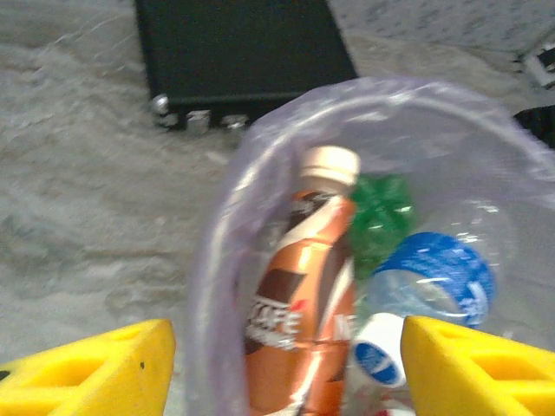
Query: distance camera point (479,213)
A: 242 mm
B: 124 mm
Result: A
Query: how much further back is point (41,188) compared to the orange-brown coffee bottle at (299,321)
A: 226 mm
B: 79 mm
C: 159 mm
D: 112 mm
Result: A
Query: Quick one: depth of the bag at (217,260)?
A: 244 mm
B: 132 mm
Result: B
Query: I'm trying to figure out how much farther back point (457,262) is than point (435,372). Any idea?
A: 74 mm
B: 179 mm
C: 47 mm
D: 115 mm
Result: D
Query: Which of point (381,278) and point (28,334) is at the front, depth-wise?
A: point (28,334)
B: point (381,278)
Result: B
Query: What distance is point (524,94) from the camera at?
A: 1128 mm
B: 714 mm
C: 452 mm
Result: B
